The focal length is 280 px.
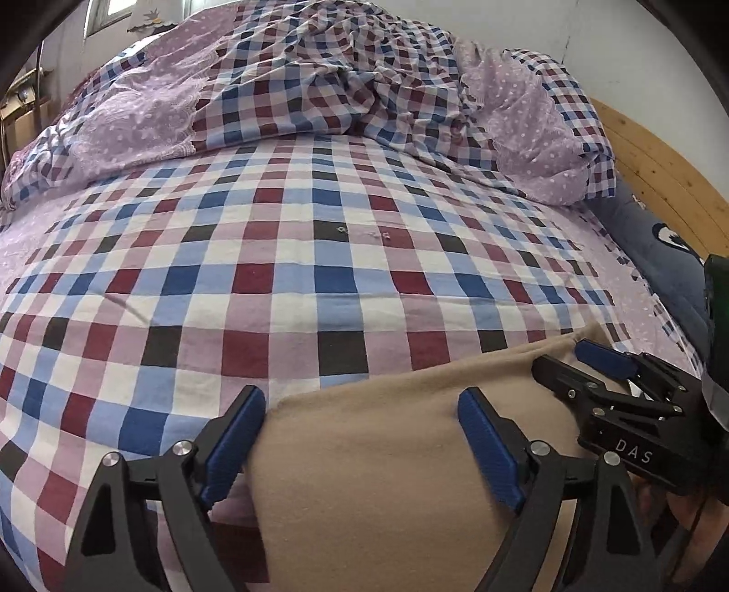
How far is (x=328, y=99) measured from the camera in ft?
1.127

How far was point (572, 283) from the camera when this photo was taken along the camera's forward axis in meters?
0.247

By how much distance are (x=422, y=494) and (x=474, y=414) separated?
0.120 ft

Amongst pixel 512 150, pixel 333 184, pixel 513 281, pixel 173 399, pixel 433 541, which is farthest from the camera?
pixel 512 150

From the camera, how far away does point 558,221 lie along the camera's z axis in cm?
36.4

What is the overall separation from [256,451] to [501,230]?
311 millimetres

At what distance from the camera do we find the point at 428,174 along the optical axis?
0.345 meters

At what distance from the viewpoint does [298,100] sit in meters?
0.321

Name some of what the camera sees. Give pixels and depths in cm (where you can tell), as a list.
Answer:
- checked bed sheet (291,273): 16.7 cm
- dark blue pillow (660,255)
- wooden headboard (656,160)
- beige fleece garment (364,501): 8.1 cm

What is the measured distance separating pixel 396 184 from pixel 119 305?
0.922ft

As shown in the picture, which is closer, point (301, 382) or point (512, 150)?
point (301, 382)

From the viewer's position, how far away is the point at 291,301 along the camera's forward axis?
6.11 inches

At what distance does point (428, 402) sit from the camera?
0.393 feet

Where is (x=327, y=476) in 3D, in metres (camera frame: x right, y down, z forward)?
(-0.011, 0.056, 0.086)

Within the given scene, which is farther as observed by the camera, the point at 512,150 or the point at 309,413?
the point at 512,150

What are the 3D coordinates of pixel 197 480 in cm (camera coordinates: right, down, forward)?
(-4.6, 4.7, 6.0)

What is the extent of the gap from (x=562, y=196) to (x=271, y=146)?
53.4cm

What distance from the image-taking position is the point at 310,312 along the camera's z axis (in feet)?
0.501
